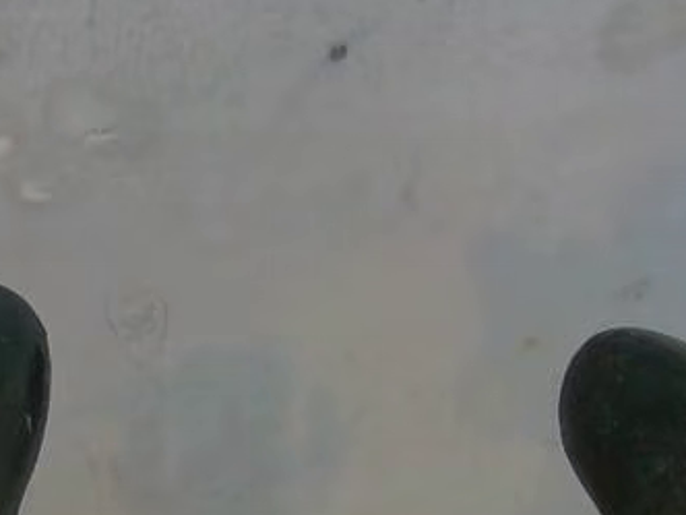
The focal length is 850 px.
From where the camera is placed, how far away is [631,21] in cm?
46.4

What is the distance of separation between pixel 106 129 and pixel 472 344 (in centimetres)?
26.0

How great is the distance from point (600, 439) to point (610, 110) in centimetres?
41.5

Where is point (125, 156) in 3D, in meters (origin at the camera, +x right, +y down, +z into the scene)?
(-0.097, -0.045, 0.367)

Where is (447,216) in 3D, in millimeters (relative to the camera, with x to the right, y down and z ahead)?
(55, -22, 463)

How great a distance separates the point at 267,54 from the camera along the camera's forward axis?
1.240 feet

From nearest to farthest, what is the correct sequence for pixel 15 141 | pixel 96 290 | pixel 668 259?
pixel 15 141 < pixel 96 290 < pixel 668 259

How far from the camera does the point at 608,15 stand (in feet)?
1.496

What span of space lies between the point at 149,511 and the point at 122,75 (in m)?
0.243

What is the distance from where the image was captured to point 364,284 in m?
0.457

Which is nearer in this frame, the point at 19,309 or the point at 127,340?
the point at 19,309

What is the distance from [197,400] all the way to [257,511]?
0.315 feet

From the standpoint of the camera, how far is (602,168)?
1.639 feet

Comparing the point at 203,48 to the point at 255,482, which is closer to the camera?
the point at 203,48

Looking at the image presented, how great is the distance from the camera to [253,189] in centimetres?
40.3

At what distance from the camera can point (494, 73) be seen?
43.8 centimetres

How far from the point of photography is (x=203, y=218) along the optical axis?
397 mm

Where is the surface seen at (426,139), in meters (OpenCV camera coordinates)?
(0.042, -0.059, 0.436)

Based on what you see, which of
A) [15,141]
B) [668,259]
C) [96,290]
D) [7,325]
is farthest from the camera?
[668,259]

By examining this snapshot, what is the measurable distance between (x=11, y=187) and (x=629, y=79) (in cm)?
33.2

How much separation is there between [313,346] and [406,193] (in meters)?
0.097

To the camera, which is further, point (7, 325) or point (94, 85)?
point (94, 85)

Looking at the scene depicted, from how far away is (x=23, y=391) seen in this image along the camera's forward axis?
0.089m
